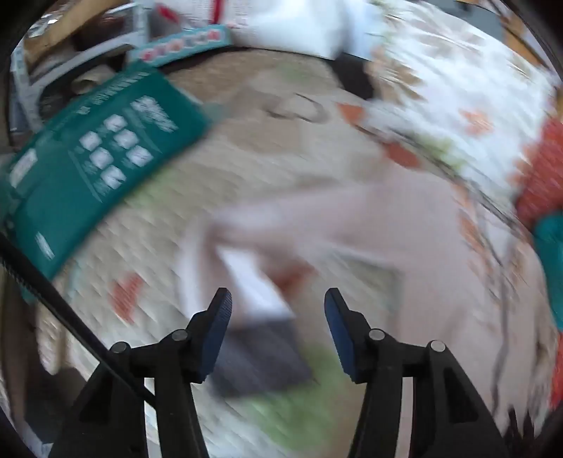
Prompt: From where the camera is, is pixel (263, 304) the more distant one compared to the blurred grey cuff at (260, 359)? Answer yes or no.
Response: yes

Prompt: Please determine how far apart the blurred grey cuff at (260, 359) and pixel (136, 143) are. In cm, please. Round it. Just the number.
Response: 27

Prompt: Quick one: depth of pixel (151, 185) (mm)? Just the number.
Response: 221

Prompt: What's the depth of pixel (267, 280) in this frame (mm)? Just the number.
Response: 184

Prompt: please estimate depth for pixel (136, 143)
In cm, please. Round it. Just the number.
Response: 21

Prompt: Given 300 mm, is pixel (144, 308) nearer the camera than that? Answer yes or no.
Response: yes

